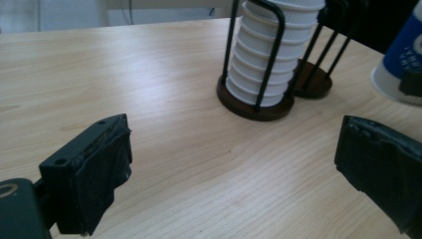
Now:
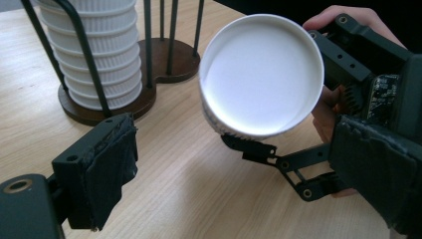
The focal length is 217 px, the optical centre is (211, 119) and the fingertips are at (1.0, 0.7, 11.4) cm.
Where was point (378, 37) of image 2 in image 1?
out of view
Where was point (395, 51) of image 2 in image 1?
out of view
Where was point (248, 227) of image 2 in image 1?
out of view
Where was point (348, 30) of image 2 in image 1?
out of view
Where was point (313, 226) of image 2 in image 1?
out of view
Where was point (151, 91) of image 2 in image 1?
[290, 99]
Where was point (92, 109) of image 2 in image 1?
[244, 102]
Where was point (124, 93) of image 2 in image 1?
[275, 95]
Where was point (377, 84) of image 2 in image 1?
out of view
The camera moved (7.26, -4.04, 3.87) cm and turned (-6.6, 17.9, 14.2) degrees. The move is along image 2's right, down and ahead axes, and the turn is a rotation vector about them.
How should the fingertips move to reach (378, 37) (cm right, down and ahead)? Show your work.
In image 1: out of view, so can't triangulate
Estimated depth ≈ 13.6 cm
Right of the camera = (x − centre x) × depth ÷ focal length = (378 − 211) × 13.6 ÷ 217 = 10.5 cm
Down from the camera = (y − centre y) × depth ÷ focal length = (37 − 119) × 13.6 ÷ 217 = -5.1 cm
Offset = (right, down, depth) − fingertips = (10.5, -5.1, 13.6) − (1.0, 0.7, 11.4) = (9.5, -5.8, 2.2) cm
Would closing now pinch that exact spot? no
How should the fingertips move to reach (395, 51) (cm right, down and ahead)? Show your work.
In image 1: out of view, so can't triangulate
Estimated depth ≈ 13.2 cm
Right of the camera ≈ 11.4 cm
Down from the camera ≈ -4.2 cm
Offset = (right, down, depth) − fingertips = (11.4, -4.2, 13.2) − (1.0, 0.7, 11.4) = (10.4, -4.9, 1.8) cm
Would closing now pinch that exact spot? no
